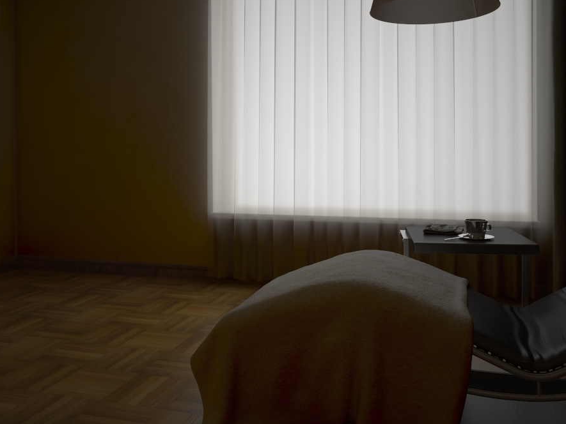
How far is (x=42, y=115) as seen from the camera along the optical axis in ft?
14.1

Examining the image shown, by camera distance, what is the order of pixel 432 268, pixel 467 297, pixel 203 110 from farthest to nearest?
pixel 203 110 > pixel 432 268 > pixel 467 297

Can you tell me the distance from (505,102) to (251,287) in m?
1.97

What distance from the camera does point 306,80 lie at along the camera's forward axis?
3563mm

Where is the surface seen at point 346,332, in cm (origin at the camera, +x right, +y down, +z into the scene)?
(19, 36, 174)

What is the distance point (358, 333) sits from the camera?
173cm

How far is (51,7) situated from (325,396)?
3.72 metres

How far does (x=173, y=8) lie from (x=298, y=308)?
2.85 metres

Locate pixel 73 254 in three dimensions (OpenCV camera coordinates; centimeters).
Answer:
(-159, 32, 433)

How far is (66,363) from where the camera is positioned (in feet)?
8.20

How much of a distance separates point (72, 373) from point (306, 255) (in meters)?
1.70

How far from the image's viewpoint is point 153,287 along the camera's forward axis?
382cm

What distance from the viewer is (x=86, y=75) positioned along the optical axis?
4.14 m

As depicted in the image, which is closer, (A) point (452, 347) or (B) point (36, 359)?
(A) point (452, 347)

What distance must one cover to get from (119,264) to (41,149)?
43.0 inches

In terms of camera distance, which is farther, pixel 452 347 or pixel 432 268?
pixel 432 268

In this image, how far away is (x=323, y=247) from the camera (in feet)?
12.1

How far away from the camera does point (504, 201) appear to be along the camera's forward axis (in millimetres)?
3336

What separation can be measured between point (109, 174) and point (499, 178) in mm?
2696

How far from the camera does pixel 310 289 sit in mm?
1802

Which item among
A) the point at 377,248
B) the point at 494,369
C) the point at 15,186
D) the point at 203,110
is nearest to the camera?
the point at 494,369

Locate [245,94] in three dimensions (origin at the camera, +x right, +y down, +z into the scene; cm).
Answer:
(-25, -78, 368)

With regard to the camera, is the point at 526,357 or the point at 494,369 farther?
the point at 494,369
